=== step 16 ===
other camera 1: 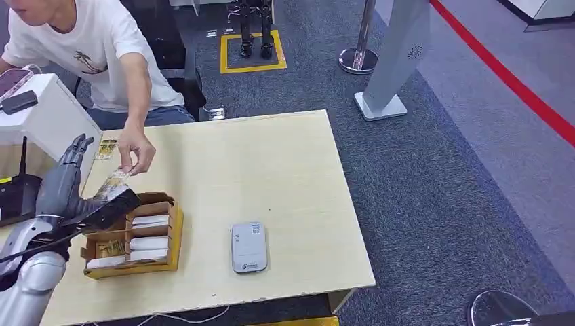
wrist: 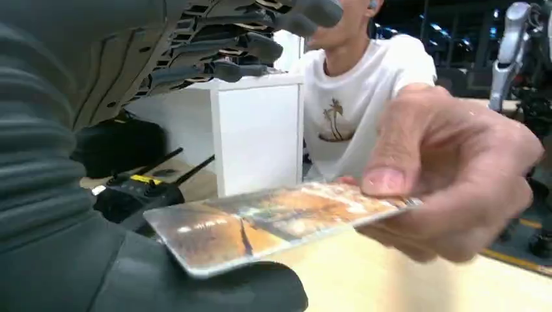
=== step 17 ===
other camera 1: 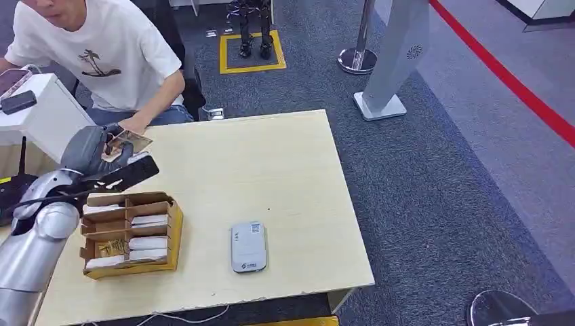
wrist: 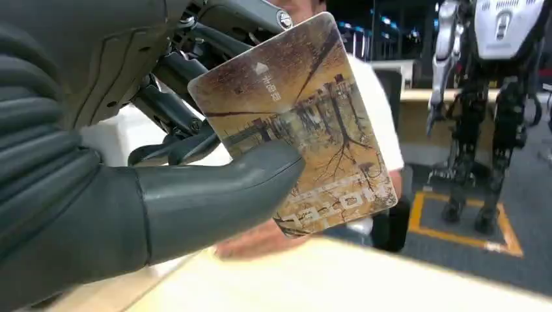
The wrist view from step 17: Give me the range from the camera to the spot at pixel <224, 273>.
42.3cm
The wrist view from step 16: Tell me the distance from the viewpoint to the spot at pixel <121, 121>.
74.3cm
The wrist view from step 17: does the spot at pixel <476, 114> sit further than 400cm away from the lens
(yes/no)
no
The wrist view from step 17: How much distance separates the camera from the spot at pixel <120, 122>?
32.8cm
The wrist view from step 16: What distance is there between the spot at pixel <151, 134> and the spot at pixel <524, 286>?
78.7cm
